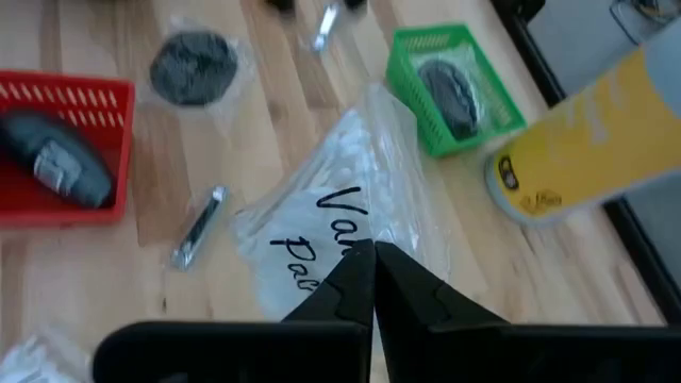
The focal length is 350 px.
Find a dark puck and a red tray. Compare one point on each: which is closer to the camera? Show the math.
Dark puck: at (195, 64), depth ~ 34.9 cm
Red tray: at (90, 102), depth ~ 27.7 cm
Compare the depths: 27.7 < 34.9
Closer: red tray
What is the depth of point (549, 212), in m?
0.363
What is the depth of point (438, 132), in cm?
36.0
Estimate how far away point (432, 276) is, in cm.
7.9
